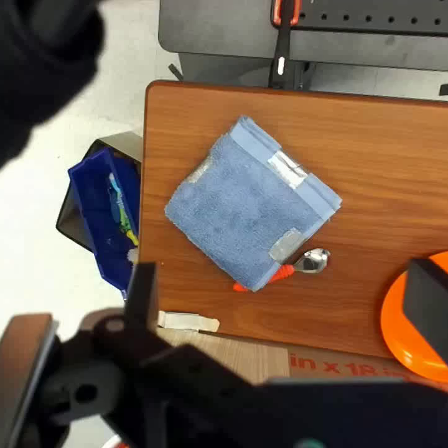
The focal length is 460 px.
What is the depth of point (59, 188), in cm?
156.8
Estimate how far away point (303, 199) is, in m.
0.56
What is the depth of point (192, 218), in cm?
57.8
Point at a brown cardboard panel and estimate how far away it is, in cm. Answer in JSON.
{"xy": [347, 361], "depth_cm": 61.3}
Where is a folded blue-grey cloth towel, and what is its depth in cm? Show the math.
Pixel: (241, 206)
Opposite edges: (206, 256), (292, 158)
Size in pixels = sqrt((292 - 206)^2 + (256 - 158)^2) = 130 px
Real size: about 16.1 cm
Depth = focal length * real size / size in pixels = 460 * 16.1 / 130 = 57.0 cm
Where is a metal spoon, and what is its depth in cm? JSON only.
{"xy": [314, 261], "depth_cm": 59.6}
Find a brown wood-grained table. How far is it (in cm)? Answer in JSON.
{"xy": [427, 168], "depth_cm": 55.4}
